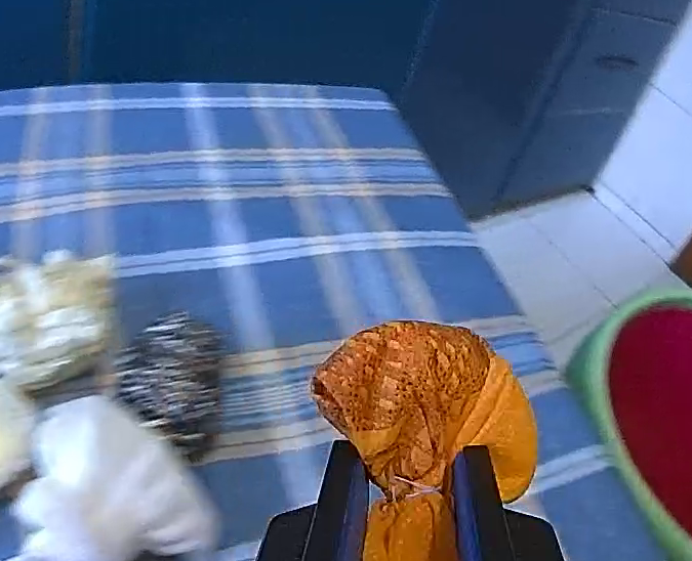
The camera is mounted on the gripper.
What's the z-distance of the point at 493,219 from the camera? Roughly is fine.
1.35 m
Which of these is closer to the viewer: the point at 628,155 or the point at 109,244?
The point at 109,244
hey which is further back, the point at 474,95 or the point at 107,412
The point at 474,95
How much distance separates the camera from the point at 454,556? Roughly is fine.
0.10 m
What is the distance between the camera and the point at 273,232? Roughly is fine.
0.33 m
